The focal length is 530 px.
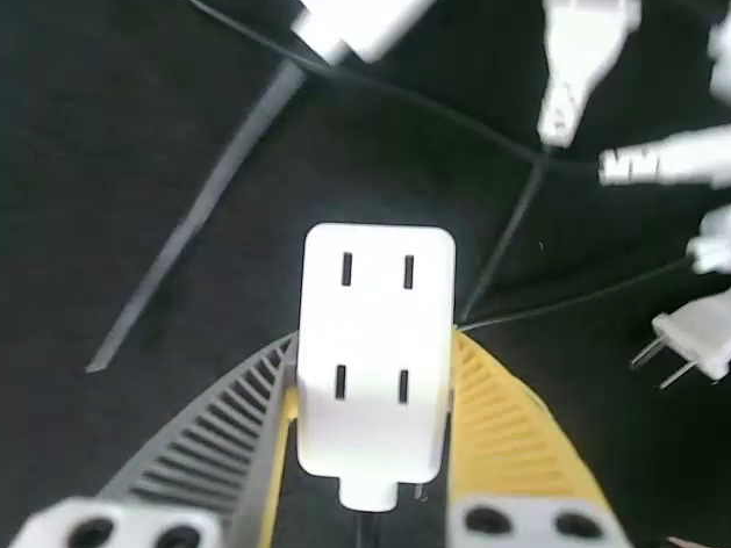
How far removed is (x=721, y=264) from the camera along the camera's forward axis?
156 millimetres

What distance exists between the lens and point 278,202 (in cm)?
17.2

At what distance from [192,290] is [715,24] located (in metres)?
0.178

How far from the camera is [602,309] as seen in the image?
7.08 inches

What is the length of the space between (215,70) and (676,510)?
0.228m

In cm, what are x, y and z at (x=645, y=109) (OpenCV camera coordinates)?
(8.3, -4.9, 15.9)

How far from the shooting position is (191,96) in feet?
0.534

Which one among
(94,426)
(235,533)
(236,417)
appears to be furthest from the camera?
(94,426)

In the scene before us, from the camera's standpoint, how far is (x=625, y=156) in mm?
156

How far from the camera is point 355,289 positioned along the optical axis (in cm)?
11.3

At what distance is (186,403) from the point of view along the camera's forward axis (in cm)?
20.0

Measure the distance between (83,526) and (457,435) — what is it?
5.9 centimetres

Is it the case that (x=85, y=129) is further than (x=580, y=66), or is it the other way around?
(x=85, y=129)

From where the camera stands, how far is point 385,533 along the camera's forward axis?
216mm

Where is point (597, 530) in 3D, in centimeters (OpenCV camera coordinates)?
(3.1, 3.4, 7.1)

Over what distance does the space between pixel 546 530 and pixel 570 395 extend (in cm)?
13.0

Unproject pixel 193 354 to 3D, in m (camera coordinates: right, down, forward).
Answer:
(-0.063, 0.030, 0.193)

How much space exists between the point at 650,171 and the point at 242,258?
0.129 metres

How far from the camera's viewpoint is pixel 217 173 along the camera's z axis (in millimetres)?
169

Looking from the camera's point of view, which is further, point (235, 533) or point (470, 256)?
point (470, 256)

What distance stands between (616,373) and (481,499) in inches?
5.17

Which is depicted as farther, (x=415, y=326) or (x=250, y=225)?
(x=250, y=225)

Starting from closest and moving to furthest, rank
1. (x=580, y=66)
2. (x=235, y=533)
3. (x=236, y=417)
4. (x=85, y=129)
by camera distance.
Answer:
(x=235, y=533)
(x=236, y=417)
(x=580, y=66)
(x=85, y=129)
